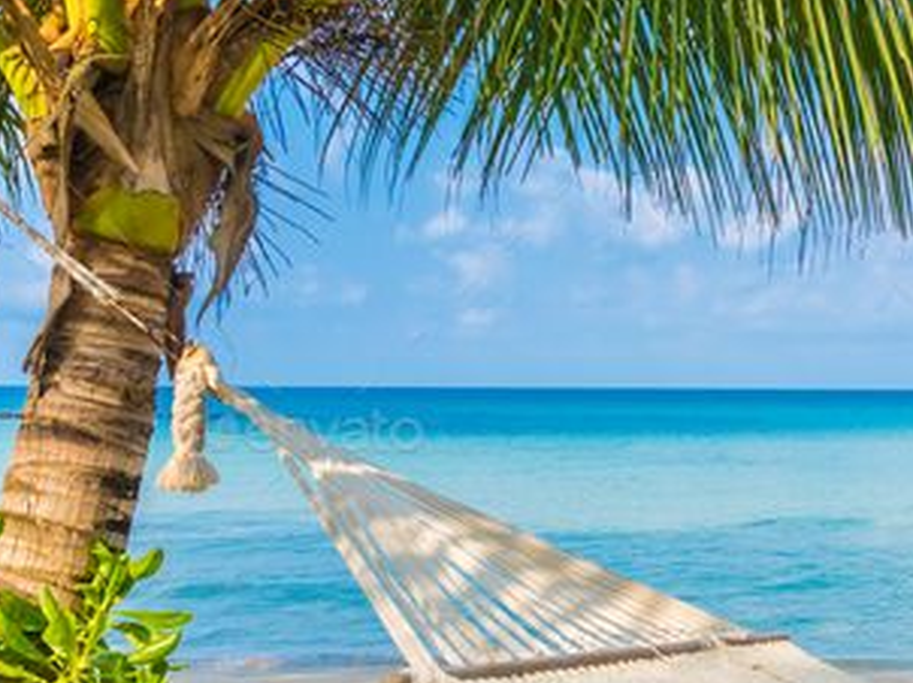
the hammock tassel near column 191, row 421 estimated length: 0.27 m
